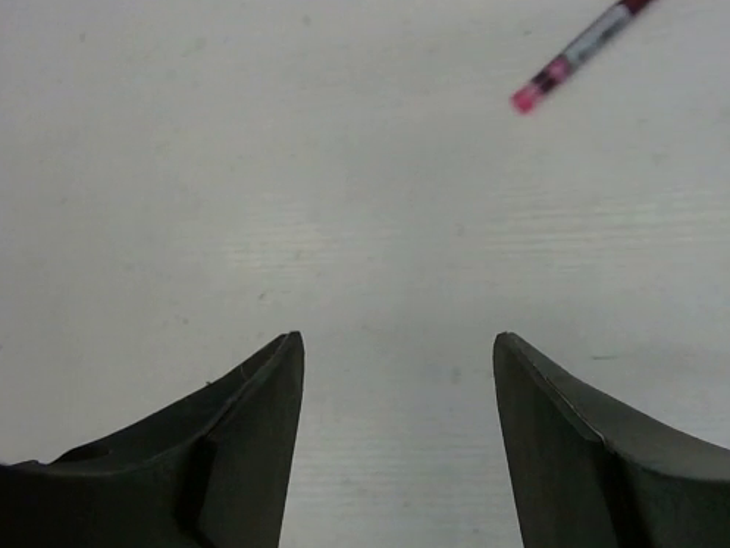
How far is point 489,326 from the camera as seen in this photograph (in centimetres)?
25.2

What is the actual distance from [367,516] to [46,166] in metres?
0.253

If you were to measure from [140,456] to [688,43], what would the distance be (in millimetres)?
255

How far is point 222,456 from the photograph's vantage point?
0.083 meters

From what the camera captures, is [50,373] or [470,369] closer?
[470,369]

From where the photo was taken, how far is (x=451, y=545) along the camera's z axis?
25.5 centimetres

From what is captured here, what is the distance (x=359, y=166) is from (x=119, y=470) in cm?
21.9

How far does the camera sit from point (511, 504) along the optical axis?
0.813ft

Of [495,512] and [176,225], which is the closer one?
[495,512]

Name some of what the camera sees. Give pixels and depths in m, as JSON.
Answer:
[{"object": "red pen", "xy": [591, 43], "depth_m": 0.236}]

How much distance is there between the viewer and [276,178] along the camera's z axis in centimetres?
28.5

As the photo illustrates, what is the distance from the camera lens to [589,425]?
87mm

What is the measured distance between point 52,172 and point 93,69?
6.1 centimetres

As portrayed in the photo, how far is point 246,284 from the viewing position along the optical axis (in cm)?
28.8

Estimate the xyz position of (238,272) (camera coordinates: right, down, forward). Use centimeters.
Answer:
(-6.2, -0.1, 29.0)

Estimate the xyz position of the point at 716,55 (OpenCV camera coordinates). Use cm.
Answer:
(14.6, -9.1, 22.6)

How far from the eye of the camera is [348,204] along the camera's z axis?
0.273 metres

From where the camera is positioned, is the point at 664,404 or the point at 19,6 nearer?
the point at 664,404
